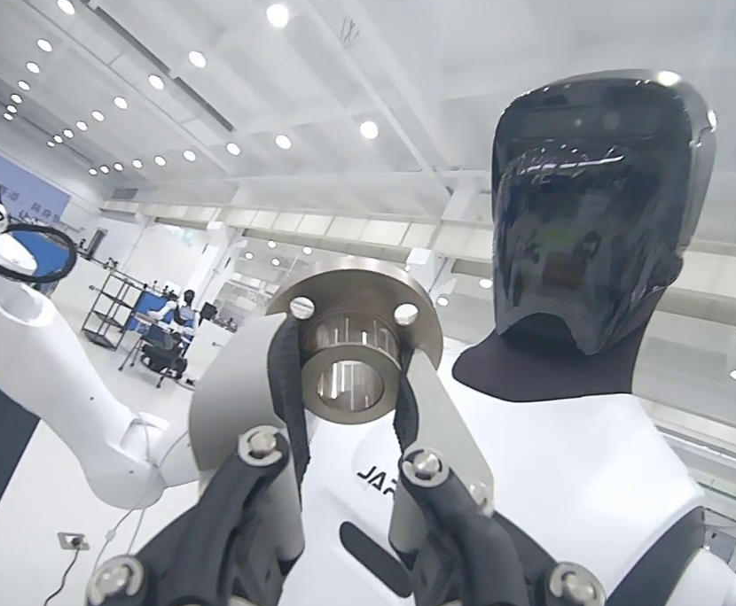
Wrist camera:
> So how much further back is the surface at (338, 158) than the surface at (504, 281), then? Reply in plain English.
The camera's distance to the surface at (338, 158) is greater than its distance to the surface at (504, 281) by 270.0 inches.
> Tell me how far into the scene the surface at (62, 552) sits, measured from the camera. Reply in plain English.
In camera coordinates, the surface at (62, 552) has a depth of 62.2 inches.
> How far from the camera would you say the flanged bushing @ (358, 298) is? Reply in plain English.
The distance between the camera and the flanged bushing @ (358, 298) comes out to 4.9 inches.
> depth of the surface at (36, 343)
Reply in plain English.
The surface at (36, 343) has a depth from the camera of 16.7 inches.
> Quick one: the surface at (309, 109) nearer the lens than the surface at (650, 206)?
no
